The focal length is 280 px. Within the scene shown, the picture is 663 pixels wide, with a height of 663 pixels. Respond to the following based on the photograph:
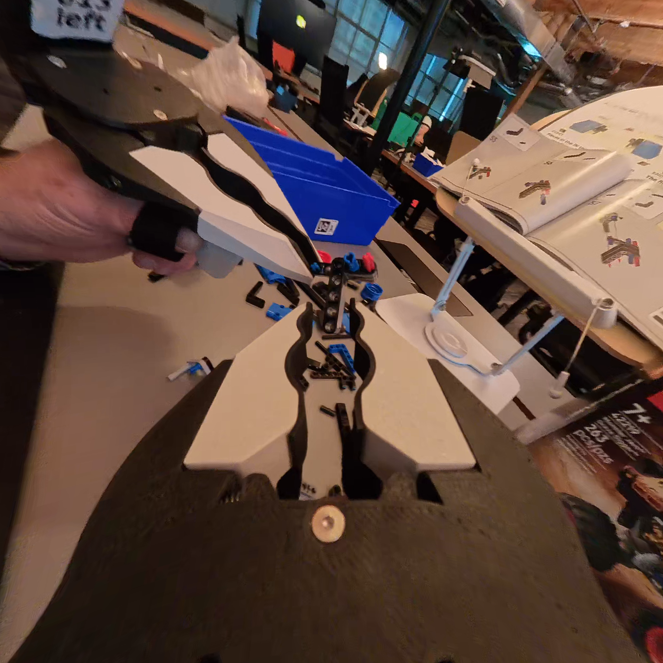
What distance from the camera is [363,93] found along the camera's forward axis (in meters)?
2.757

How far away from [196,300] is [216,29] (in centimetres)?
689.5

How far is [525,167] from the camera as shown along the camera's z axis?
0.346 m

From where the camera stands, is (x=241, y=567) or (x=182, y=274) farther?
(x=182, y=274)

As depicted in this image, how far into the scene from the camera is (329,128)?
2.417 metres

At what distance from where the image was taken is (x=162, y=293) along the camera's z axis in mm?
289

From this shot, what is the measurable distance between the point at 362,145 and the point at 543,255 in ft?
8.968

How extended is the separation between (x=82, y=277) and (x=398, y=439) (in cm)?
32.9

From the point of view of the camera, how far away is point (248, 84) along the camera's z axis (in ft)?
2.441

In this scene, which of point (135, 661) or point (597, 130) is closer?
point (135, 661)

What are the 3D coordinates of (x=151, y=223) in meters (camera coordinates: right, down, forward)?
(-0.095, -0.057, 0.146)

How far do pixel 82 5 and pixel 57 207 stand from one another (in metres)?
0.091

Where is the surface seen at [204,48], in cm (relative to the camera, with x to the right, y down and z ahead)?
(-61.3, -136.3, 134.4)

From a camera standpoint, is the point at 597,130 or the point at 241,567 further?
the point at 597,130

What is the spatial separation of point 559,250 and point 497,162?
174mm

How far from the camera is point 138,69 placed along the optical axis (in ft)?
0.507

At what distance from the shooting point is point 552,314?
4.019 ft

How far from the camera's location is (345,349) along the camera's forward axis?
328mm

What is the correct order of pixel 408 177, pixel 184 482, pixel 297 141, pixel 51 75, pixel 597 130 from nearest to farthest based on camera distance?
pixel 184 482 < pixel 51 75 < pixel 597 130 < pixel 297 141 < pixel 408 177

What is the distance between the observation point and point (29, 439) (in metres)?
0.166

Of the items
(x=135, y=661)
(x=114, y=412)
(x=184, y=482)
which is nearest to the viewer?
(x=135, y=661)

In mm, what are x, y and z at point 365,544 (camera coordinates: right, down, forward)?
(6, 36, 47)

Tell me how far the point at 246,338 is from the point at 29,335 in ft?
0.515
